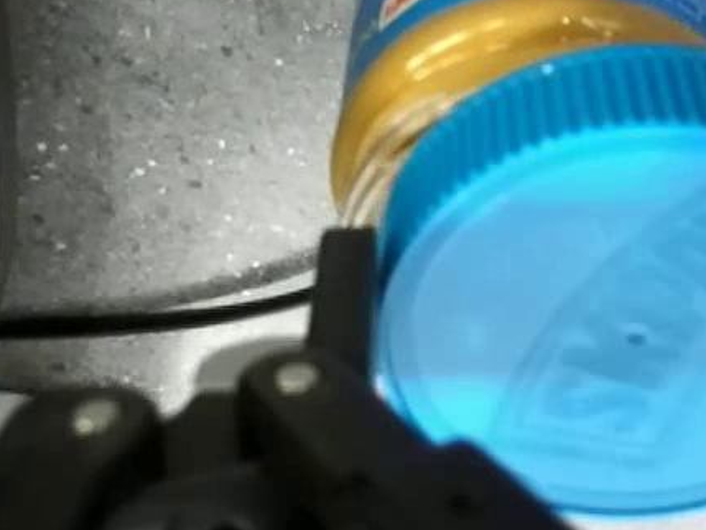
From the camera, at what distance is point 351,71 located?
20.9 cm

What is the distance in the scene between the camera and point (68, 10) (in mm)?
308

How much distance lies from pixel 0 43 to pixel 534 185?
182 millimetres

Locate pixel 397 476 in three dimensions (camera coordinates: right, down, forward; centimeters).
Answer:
(0.4, 1.7, 9.9)

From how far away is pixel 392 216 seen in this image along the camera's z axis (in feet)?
0.538

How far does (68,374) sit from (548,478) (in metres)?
0.264

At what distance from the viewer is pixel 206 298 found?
0.380 metres

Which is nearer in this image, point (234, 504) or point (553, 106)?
point (234, 504)

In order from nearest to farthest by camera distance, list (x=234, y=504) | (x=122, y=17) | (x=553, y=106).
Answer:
(x=234, y=504) < (x=553, y=106) < (x=122, y=17)

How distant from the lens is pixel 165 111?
0.330 m

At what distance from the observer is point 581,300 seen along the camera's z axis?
158mm

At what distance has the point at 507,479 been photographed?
99 millimetres

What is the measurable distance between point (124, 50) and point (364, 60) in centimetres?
12.9

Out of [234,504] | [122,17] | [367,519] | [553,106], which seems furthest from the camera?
[122,17]

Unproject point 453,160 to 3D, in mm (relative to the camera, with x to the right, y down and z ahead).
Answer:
(13, -14, 156)

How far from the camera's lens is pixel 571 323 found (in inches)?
6.28

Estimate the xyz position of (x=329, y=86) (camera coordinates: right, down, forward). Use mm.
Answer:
(-6, -48, 320)

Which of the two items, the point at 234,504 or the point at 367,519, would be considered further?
the point at 234,504

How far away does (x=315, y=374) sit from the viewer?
122 millimetres

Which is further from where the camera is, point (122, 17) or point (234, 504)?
point (122, 17)

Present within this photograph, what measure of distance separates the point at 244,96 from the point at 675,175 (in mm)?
193

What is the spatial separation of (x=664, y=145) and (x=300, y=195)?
20.9 cm

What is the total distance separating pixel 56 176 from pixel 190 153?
4.1cm
